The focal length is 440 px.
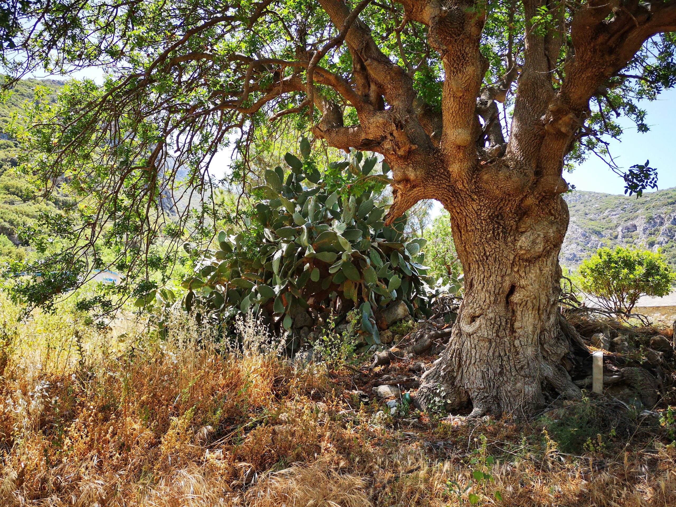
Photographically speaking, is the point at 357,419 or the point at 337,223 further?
the point at 337,223

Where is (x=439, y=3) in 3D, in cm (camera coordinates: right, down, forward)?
(69, -171, 298)

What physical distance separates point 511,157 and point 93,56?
11.6 ft

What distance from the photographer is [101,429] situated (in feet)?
7.94

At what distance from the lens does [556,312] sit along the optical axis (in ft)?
11.1

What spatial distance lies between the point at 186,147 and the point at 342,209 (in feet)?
5.73

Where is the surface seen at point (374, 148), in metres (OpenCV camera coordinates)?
(0.30, -0.86, 3.57)

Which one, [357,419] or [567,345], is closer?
[357,419]

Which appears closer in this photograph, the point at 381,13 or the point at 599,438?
the point at 599,438

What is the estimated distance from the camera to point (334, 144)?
3.82 m

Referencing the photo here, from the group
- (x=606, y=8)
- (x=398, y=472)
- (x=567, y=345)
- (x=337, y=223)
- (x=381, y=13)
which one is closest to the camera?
(x=398, y=472)

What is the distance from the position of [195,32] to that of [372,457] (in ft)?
12.0

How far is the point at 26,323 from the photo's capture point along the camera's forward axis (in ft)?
10.7

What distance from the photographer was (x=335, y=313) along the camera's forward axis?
4.83 m

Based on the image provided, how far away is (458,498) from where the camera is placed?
191 centimetres

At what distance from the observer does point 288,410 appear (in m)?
2.83

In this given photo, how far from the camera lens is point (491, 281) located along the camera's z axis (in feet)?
10.4

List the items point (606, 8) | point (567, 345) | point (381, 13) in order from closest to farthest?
point (606, 8)
point (567, 345)
point (381, 13)

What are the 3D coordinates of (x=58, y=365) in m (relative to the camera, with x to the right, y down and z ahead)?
(-2.01, 0.81, 3.14)

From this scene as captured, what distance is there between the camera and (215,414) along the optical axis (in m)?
2.72

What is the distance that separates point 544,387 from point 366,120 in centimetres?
241

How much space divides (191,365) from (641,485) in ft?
8.54

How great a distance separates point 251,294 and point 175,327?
111 cm
